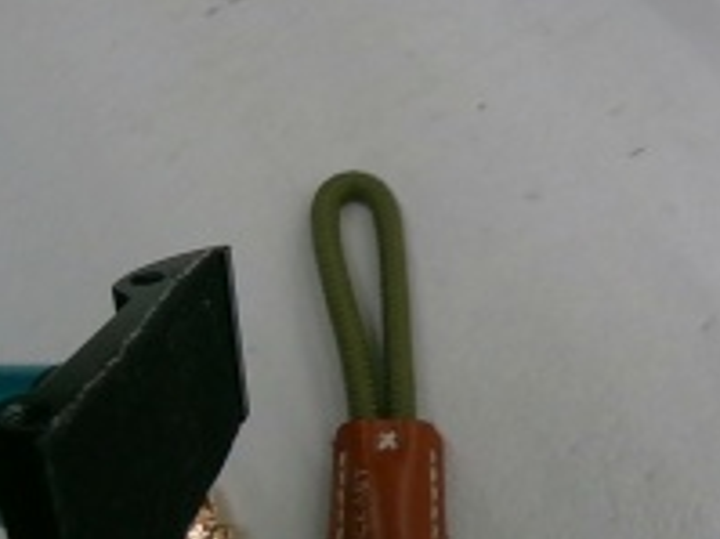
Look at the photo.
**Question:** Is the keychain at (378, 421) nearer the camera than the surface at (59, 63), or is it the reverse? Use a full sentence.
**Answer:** Between the keychain at (378, 421) and the surface at (59, 63), the one more in the foreground is the keychain at (378, 421).

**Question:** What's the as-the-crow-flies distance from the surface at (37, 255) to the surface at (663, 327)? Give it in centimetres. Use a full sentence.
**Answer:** Going straight from the surface at (37, 255) to the surface at (663, 327) covers 15.3 cm.

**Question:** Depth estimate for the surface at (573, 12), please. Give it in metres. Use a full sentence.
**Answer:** The camera sees the surface at (573, 12) at a depth of 0.232 m.

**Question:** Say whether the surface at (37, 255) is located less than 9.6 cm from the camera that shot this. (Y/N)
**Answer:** N

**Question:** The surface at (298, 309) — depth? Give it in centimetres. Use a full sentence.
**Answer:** The surface at (298, 309) appears at a camera distance of 19.2 cm.

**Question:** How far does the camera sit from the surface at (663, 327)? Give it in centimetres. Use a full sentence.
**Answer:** In this image, the depth of the surface at (663, 327) is roughly 18.3 cm.

